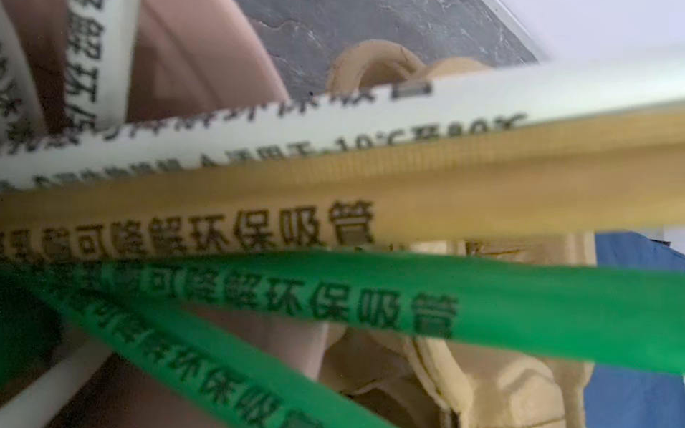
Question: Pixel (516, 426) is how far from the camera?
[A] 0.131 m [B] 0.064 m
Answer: A

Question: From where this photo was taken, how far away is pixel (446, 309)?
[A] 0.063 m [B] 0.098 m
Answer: A

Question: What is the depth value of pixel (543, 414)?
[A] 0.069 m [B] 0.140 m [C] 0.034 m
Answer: B

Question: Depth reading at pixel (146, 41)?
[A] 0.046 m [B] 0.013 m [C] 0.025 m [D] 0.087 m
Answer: D

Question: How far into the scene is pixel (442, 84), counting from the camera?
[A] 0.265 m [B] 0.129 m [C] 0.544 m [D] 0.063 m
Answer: D

